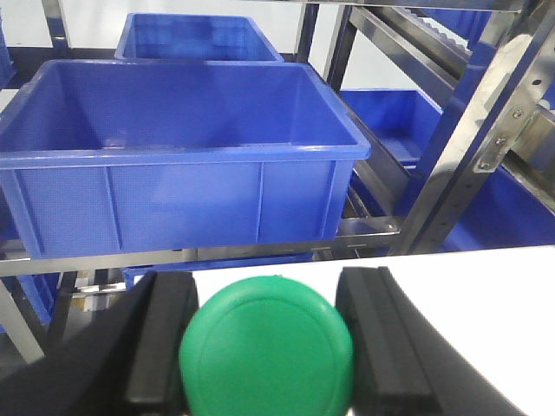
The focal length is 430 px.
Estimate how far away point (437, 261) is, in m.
0.606
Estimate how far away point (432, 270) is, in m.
0.593
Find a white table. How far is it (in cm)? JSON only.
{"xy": [486, 286], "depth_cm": 58.5}
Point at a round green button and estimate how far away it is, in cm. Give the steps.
Location: (266, 351)
Endpoints: (181, 345), (352, 345)
Apparent span = 352 - 181 = 171 px
Physical span ≈ 3.6 cm
Depth = focal length × physical span / apparent span = 430 × 3.6 / 171 = 9.1 cm
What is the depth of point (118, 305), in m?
0.096
